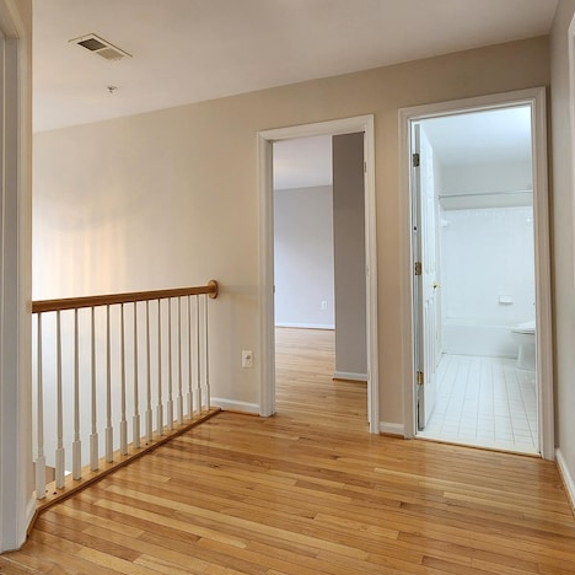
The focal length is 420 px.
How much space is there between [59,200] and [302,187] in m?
4.26

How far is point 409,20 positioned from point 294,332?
5.33 m

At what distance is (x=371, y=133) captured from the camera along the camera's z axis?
256 cm

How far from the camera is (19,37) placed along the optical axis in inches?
62.3

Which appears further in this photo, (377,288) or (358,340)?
(358,340)

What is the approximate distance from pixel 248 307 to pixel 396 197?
1287 millimetres

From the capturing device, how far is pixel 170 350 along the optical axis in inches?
111

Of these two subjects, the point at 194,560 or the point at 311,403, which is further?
the point at 311,403

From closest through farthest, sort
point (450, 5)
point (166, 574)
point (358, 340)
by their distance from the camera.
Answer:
point (166, 574) → point (450, 5) → point (358, 340)

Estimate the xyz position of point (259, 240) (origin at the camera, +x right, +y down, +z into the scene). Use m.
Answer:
(-0.19, -0.34, 2.95)

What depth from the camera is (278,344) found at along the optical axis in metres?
5.88

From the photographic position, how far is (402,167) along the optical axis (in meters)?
2.49

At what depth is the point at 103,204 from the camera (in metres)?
3.59

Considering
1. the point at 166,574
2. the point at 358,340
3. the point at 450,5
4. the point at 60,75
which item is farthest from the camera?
the point at 358,340

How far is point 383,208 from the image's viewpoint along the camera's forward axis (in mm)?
2569

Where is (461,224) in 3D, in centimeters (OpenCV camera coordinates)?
(224, -82, 521)

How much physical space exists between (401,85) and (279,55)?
0.76m

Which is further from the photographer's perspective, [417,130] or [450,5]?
[417,130]

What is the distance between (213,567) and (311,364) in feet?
10.4

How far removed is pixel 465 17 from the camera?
196cm

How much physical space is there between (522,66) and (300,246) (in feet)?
17.5

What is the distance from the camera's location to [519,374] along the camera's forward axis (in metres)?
4.04

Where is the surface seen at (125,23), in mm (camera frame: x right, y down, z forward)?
(-831, -1364, 2105)
